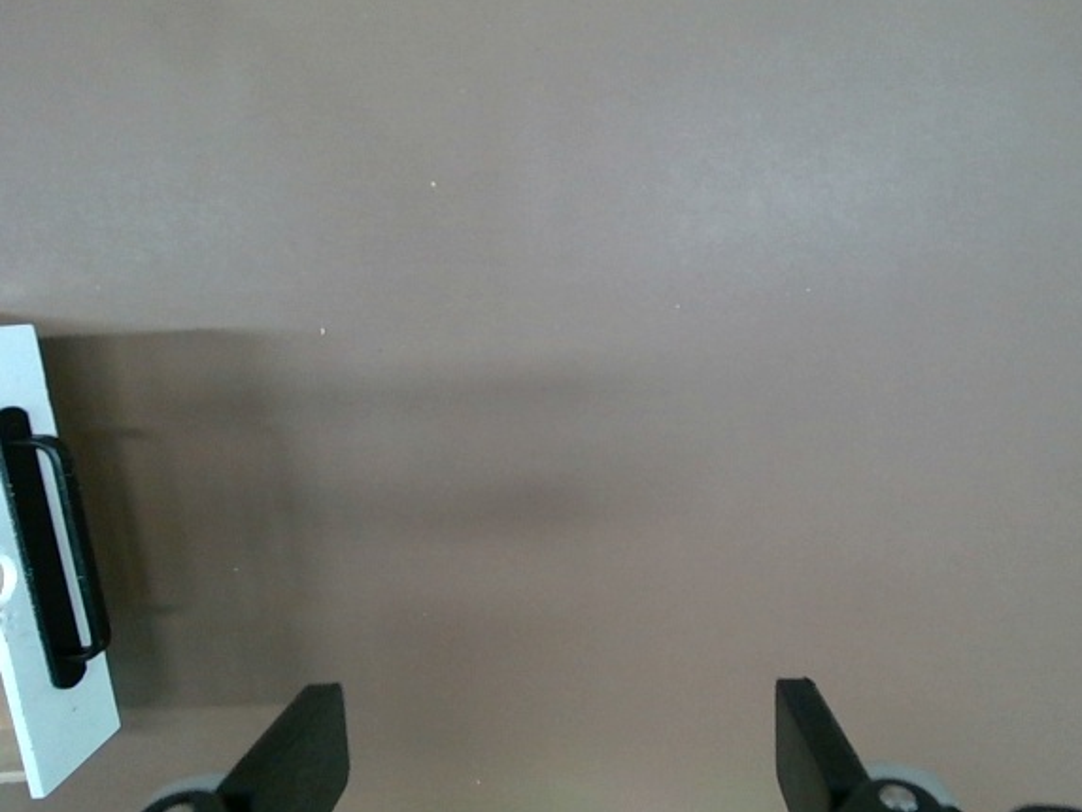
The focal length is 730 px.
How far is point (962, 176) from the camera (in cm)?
56.1
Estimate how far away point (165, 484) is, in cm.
65.4
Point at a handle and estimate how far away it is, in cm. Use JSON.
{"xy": [68, 654], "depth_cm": 52.0}
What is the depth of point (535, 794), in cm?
69.9
